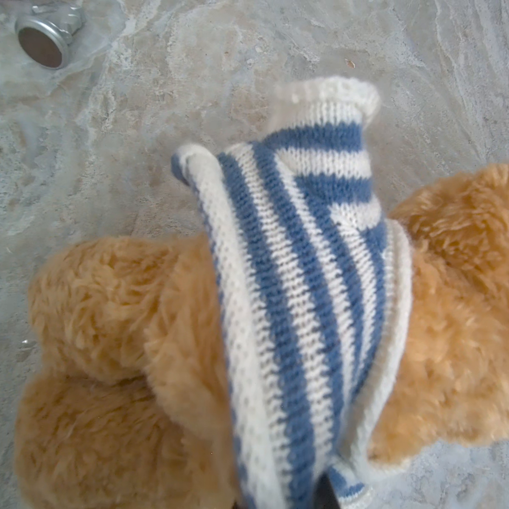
Across and up/down, how far is the small metal cap at x=40, y=41 from where the TCP is pointing?
16.1 centimetres to the left, 13.2 centimetres up
By how much should the gripper move forward to bring its tips level with the small metal cap at x=40, y=41?
17.7 centimetres
